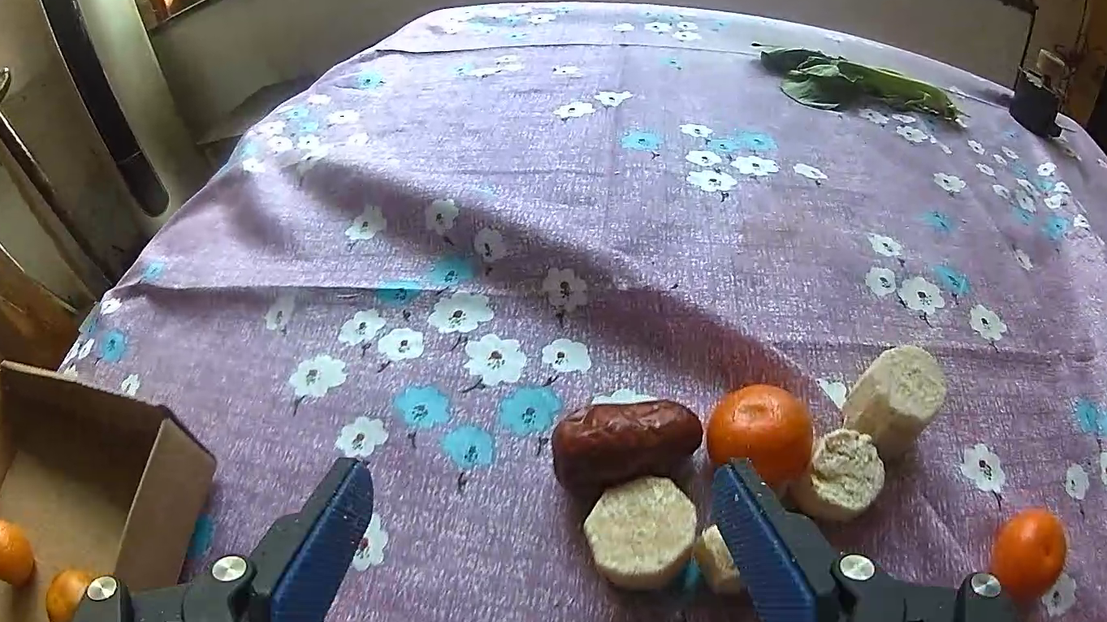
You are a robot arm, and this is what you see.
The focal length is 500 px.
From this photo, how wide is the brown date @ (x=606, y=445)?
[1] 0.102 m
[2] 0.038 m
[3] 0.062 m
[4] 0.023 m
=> [4] 0.023 m
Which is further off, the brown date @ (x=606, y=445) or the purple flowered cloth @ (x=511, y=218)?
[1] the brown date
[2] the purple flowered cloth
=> [2] the purple flowered cloth
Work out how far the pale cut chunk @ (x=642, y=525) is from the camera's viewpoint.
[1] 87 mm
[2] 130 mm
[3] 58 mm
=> [2] 130 mm
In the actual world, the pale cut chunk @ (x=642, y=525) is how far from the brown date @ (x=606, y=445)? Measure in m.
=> 0.026 m.
